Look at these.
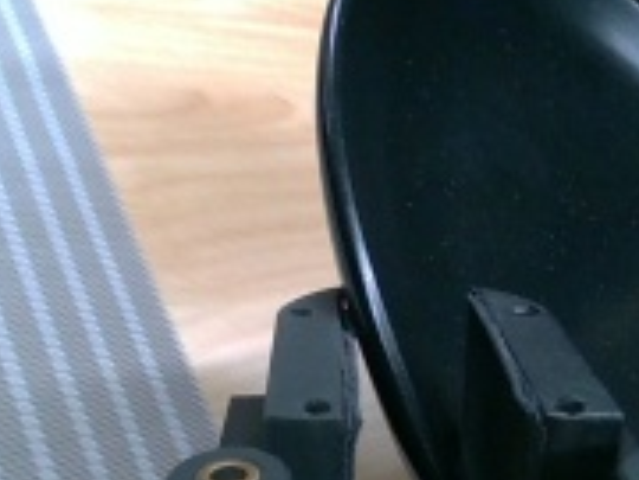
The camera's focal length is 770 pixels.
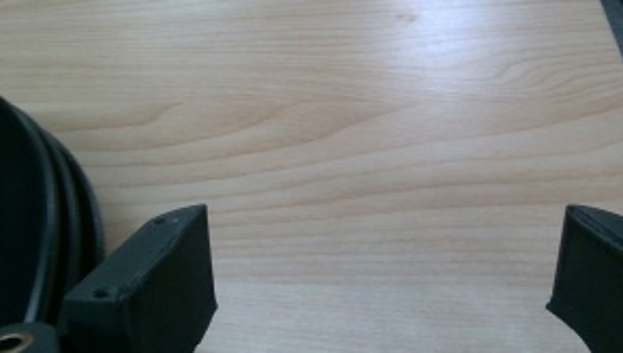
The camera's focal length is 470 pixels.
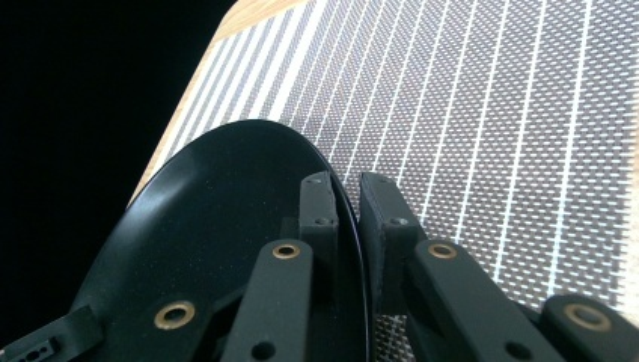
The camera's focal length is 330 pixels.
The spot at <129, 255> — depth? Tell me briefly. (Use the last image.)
Roughly 21 centimetres from the viewpoint.
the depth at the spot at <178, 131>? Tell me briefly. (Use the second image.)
It's about 21 centimetres away.
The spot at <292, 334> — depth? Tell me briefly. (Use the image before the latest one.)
Roughly 14 centimetres from the viewpoint.
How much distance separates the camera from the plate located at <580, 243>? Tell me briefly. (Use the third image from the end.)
Roughly 19 centimetres.
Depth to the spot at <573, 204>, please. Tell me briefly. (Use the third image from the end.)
Close to 20 centimetres.
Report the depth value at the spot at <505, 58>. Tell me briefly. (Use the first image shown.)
Depth: 21 centimetres.
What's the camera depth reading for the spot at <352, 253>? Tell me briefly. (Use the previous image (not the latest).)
Close to 16 centimetres.
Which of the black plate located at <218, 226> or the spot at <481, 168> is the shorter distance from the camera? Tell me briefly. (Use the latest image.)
Looks like the spot at <481, 168>.
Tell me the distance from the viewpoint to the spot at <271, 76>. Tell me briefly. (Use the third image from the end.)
That's 35 centimetres.
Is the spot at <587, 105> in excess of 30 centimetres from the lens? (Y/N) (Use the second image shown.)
N
